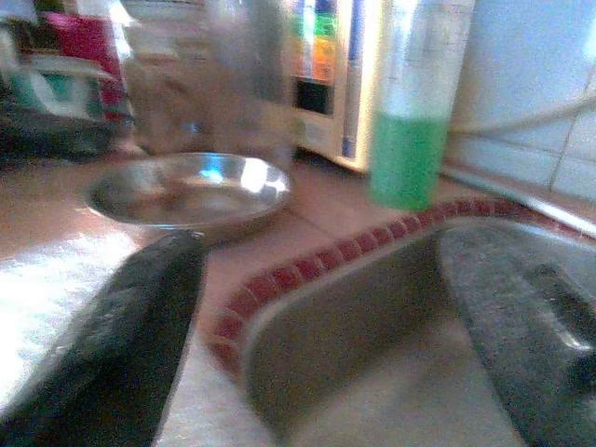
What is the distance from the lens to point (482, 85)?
43.3 cm

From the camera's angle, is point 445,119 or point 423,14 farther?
point 445,119

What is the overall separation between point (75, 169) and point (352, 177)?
0.309 meters

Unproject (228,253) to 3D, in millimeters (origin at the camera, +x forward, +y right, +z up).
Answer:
(263, -48, -25)

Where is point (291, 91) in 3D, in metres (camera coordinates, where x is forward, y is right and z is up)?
(0.414, -0.006, 0.141)

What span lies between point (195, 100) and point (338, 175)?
0.179m

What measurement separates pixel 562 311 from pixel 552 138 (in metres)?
0.412

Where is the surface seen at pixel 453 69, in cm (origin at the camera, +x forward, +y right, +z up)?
(29.1, 12.3, 11.7)

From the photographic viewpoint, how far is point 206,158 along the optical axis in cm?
36.4

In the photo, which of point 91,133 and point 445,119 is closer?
point 445,119

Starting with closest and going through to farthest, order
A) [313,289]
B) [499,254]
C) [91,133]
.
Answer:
1. [499,254]
2. [313,289]
3. [91,133]

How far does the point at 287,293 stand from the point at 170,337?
0.172 meters

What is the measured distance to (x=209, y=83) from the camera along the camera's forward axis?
411 mm

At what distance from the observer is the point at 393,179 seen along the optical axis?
33.3 centimetres

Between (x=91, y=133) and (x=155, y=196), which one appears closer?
(x=155, y=196)

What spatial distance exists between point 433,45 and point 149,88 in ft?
0.942

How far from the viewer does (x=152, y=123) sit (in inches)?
16.38

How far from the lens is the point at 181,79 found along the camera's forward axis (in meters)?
0.399

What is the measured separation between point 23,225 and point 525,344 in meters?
0.344

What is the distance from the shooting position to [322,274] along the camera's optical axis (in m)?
0.264

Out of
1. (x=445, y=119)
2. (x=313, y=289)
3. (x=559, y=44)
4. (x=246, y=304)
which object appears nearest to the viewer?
(x=246, y=304)

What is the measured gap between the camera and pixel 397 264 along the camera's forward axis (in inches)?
12.47

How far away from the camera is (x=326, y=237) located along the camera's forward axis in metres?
0.293
